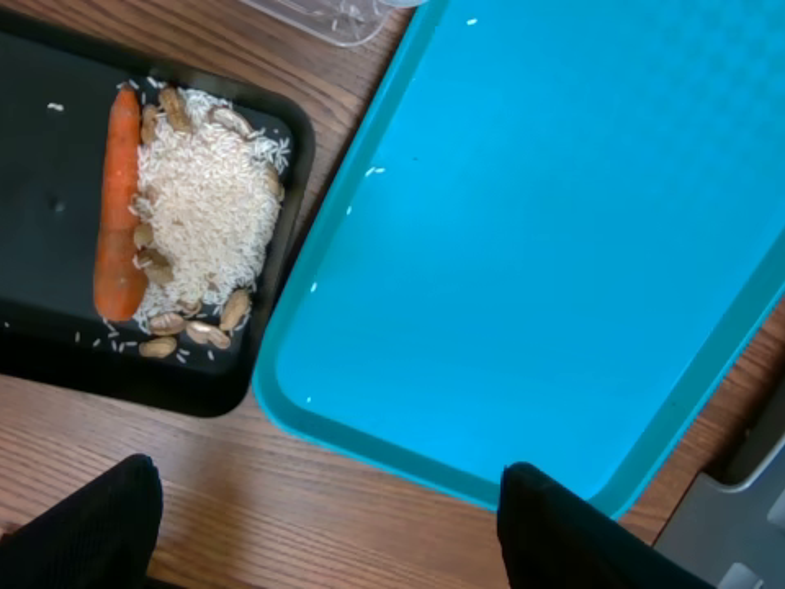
Side of the carrot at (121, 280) with respect to the end effector: left or right? Use a full sentence.
=> Measured against the claw, the carrot lies left.
